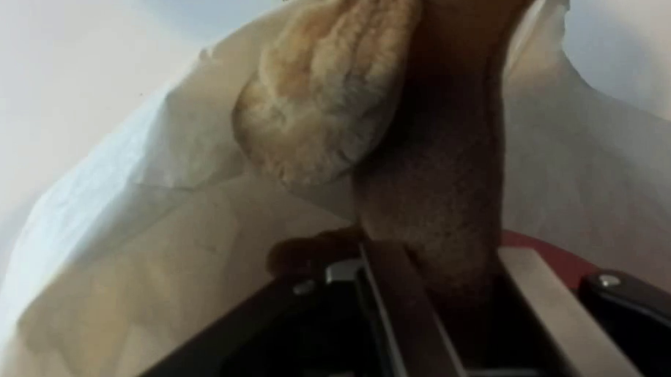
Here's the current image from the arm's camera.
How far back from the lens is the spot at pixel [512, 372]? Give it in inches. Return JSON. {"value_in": 3.8}
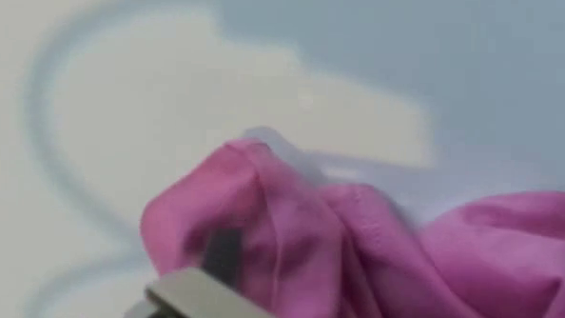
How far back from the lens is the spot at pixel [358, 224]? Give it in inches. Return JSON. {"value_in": 8.1}
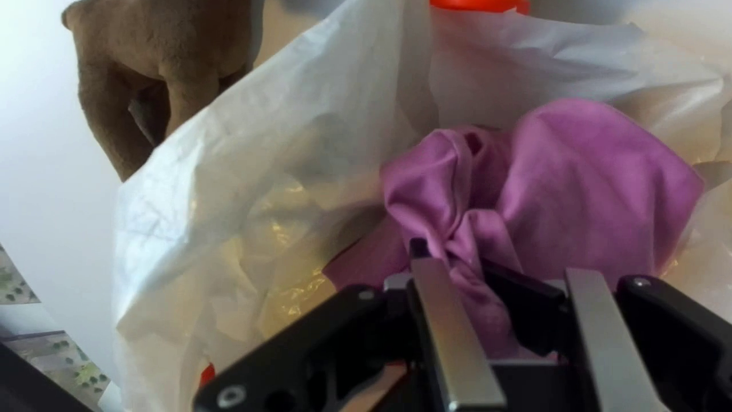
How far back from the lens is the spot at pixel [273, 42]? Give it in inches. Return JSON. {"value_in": 10.3}
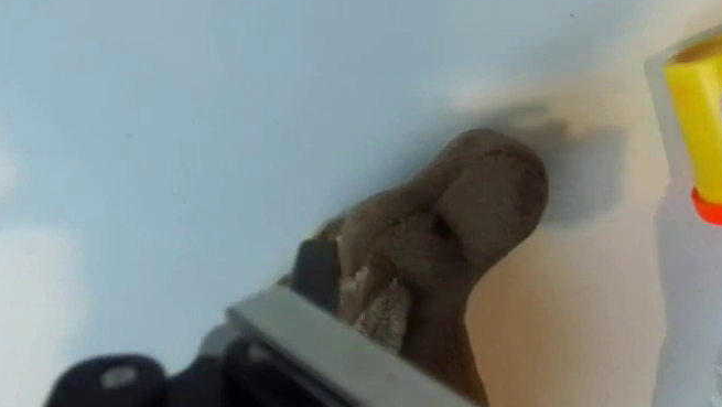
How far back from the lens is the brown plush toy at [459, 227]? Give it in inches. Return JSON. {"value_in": 9.8}
